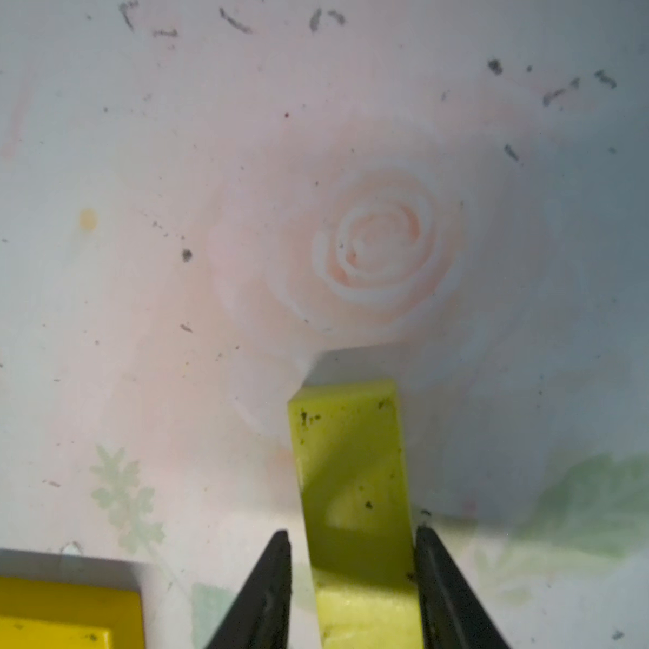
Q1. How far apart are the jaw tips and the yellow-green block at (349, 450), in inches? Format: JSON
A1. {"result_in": 1.0}

